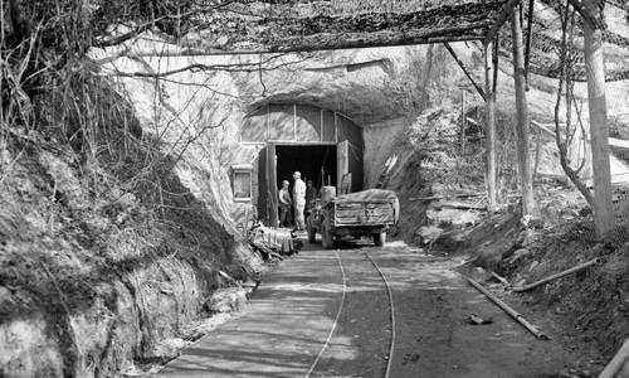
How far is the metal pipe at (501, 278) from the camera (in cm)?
1027.7
